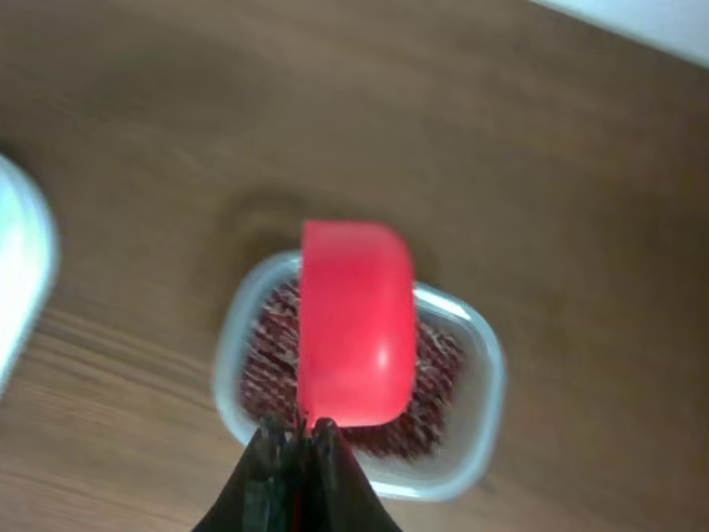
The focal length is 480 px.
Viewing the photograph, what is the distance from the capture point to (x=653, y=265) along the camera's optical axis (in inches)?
16.85

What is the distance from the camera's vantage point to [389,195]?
1.249 feet

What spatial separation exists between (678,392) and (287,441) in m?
0.43

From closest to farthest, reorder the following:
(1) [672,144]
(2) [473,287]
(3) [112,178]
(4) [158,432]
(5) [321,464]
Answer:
(5) [321,464], (4) [158,432], (3) [112,178], (2) [473,287], (1) [672,144]

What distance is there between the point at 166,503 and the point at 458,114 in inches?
14.47

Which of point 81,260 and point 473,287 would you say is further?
point 473,287

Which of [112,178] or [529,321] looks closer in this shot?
[112,178]

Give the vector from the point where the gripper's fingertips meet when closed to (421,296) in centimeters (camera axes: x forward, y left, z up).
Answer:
(19.7, -4.9, 1.7)

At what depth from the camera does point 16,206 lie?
27.5 centimetres

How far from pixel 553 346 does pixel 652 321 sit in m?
0.09

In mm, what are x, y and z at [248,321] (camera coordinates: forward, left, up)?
(265, 60, -31)

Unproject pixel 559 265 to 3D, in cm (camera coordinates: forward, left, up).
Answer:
(40.5, -16.4, 0.1)

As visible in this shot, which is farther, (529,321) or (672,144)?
(672,144)

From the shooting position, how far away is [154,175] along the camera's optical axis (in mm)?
338

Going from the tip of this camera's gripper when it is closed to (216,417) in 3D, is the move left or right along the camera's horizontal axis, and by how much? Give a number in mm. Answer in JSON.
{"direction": "left", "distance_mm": 84}

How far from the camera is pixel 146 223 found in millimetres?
330

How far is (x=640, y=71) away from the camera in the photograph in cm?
47.0

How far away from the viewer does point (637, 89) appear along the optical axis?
46.4cm

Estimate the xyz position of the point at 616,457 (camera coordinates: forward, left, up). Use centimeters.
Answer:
(38.2, -19.7, -14.5)

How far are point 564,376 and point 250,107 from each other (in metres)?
0.32

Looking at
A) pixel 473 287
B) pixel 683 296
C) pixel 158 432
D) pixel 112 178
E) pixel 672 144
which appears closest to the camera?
pixel 158 432

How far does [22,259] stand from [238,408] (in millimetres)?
163

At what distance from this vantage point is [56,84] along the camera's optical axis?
1.094 ft

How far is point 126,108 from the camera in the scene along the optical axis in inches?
13.50

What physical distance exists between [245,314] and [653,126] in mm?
413

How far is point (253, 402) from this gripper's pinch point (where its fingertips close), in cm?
18.9

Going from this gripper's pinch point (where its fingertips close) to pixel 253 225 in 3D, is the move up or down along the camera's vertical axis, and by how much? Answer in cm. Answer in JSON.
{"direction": "up", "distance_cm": 6.5}
